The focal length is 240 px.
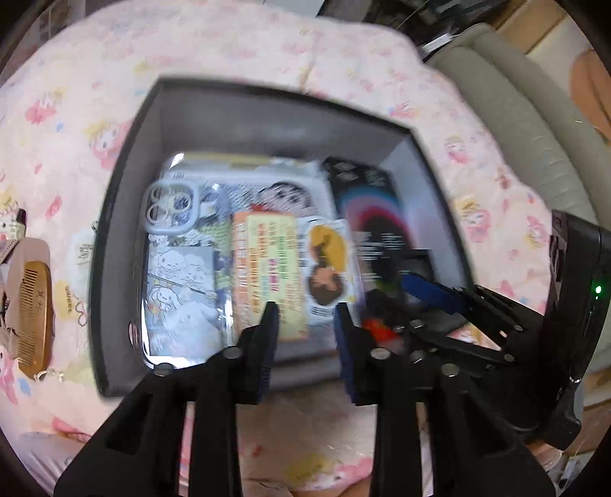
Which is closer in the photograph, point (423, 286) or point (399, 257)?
point (423, 286)

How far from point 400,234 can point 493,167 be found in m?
0.47

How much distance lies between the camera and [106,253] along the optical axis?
0.10 m

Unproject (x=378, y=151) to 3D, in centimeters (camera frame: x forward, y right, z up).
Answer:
(28.6, 10.1, 13.2)

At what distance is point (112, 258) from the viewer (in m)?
0.10

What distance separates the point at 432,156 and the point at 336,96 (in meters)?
0.23

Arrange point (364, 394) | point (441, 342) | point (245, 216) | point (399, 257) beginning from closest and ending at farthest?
point (364, 394), point (441, 342), point (245, 216), point (399, 257)

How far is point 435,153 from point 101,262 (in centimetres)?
55.6

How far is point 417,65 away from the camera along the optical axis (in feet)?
1.93

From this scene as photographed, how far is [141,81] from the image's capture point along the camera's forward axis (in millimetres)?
242

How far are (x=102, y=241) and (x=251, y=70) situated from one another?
40.5cm

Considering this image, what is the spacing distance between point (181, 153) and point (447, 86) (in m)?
1.00

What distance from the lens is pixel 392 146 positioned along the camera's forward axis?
279 millimetres

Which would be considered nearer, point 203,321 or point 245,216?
point 203,321

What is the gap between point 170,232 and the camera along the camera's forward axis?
0.16 m

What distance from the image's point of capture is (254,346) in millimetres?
88

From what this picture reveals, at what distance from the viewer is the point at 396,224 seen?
0.27m

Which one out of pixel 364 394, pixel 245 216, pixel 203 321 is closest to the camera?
pixel 364 394

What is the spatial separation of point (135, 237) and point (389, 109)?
1.778 ft

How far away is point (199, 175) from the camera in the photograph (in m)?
0.20

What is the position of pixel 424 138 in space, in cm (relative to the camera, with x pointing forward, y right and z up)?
(44.0, 27.3, 25.4)

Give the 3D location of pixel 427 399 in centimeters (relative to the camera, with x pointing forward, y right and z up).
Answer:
(6.5, 4.6, -5.4)

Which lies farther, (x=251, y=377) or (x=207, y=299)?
(x=207, y=299)
